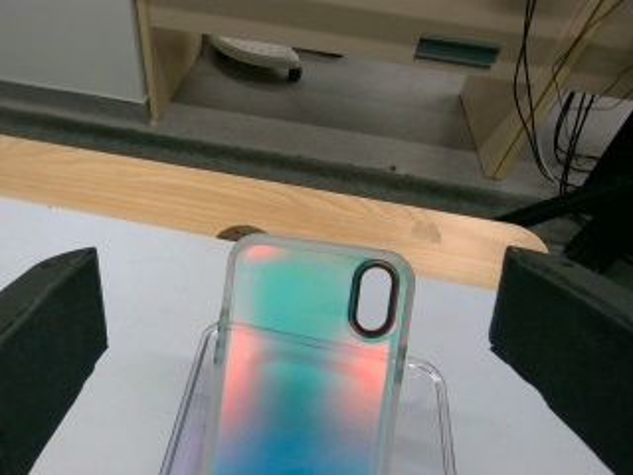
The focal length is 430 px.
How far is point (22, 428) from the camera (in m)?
0.057
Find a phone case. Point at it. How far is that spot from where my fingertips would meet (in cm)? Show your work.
Where the fingertips would meet: pixel (294, 261), depth ≈ 11.2 cm
Phone case: pixel (309, 369), depth ≈ 17.1 cm
Forward = object depth - fingertip depth = 17.1 - 11.2 = 5.9 cm
Right of the fingertips ≈ 1.1 cm
Down from the fingertips ≈ 4.6 cm
Distance = √(forward² + right² + down²) = √(5.9² + 1.1² + 4.6²) = 7.6 cm
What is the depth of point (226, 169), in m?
1.376
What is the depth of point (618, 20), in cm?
103.8
